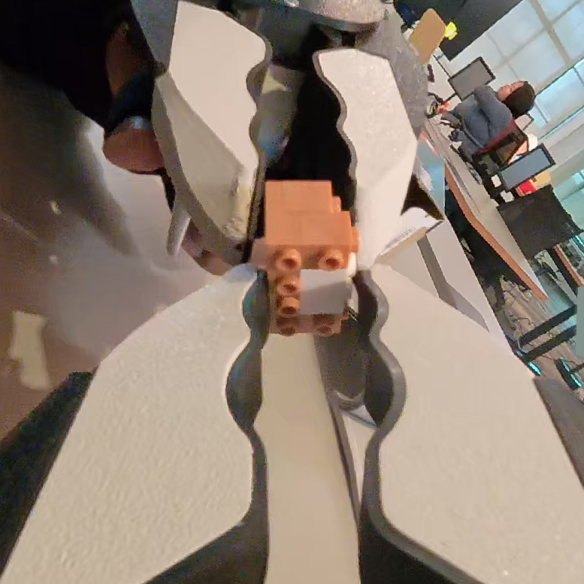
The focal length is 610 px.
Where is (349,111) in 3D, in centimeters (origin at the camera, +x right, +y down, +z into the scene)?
(1.7, -5.1, 17.4)

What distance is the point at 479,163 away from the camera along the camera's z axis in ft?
12.038

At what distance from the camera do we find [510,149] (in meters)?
3.862

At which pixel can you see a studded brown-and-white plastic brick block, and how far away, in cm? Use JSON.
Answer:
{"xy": [309, 258], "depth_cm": 11.5}

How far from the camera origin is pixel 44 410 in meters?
0.088

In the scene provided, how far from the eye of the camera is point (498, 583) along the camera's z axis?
0.208ft

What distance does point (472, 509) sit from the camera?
0.235 feet

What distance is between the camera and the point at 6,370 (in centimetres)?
19.3

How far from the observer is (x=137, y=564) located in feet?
0.217

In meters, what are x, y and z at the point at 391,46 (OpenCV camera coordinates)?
(0.035, -0.084, 0.211)

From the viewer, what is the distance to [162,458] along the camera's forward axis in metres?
0.079
